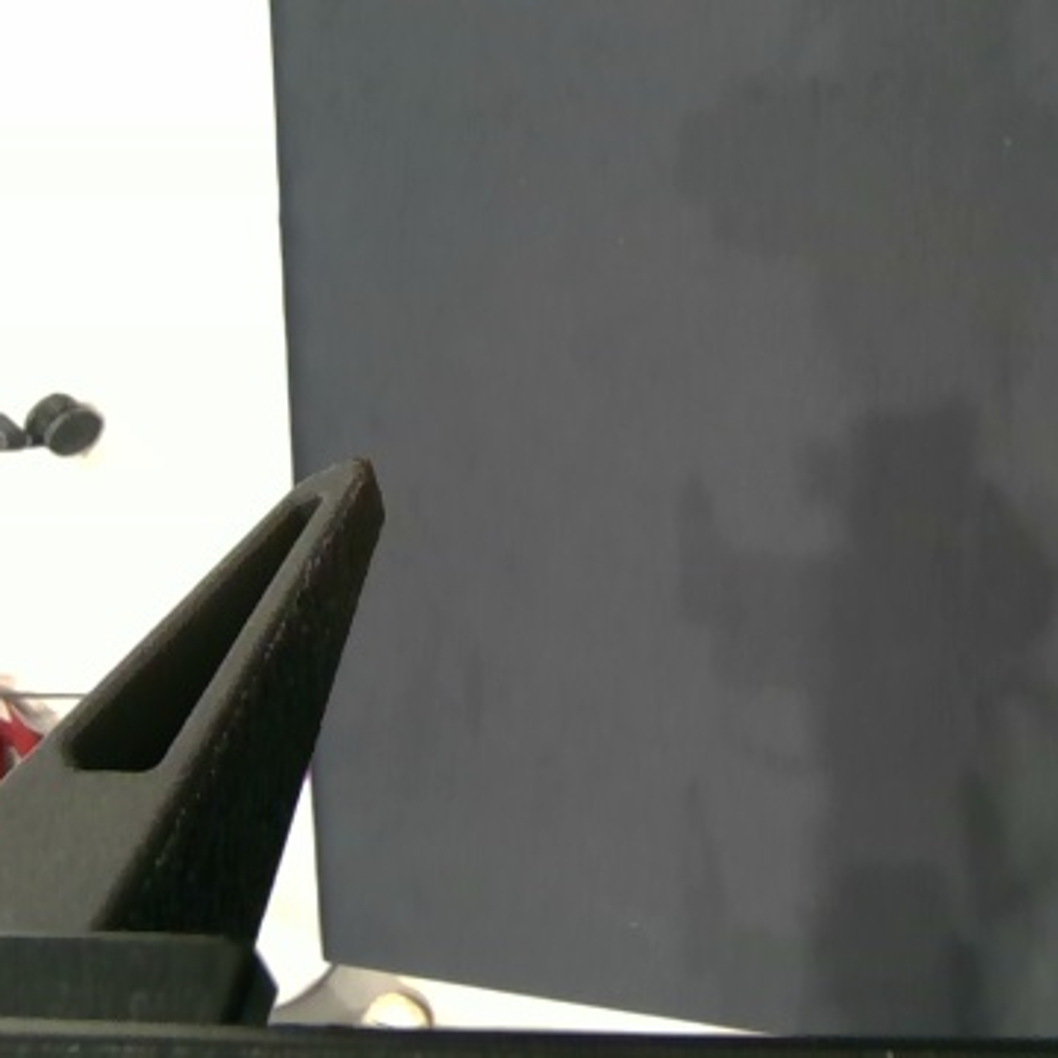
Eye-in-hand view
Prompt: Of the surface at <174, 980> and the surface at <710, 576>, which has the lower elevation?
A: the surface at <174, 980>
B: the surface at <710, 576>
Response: B

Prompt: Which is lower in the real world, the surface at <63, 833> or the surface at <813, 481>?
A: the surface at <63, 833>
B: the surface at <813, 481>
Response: B

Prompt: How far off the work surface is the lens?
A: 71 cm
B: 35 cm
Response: B

